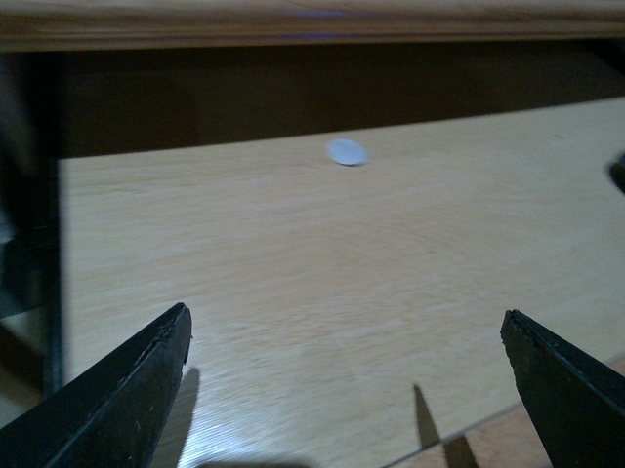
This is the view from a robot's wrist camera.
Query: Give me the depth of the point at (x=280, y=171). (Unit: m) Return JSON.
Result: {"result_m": 0.226}
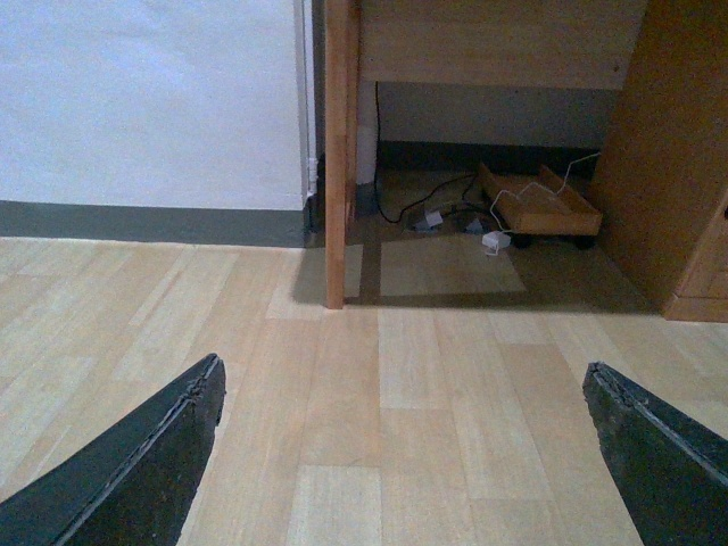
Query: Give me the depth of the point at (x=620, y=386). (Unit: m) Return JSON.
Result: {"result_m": 0.088}
